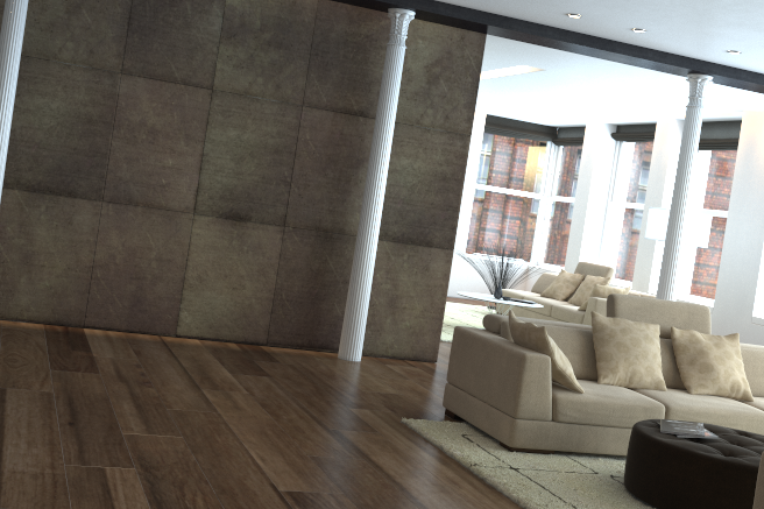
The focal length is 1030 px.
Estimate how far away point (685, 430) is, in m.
5.388
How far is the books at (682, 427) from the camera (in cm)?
541.1
